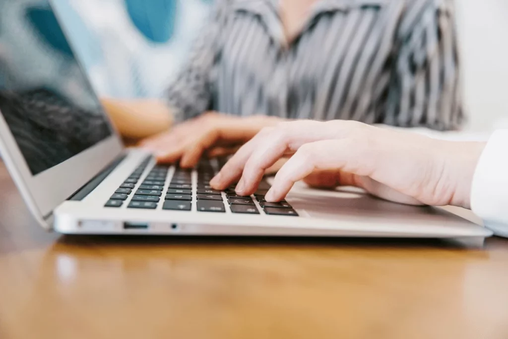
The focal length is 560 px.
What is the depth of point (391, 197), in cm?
34.4
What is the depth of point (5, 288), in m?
0.226
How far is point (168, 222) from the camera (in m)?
0.262
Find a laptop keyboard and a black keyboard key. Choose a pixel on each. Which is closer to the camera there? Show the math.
Laptop keyboard: pixel (190, 192), depth: about 31.7 cm
Black keyboard key: pixel (280, 211), depth: about 28.8 cm
Depths: 28.8 < 31.7
Closer to the camera: black keyboard key
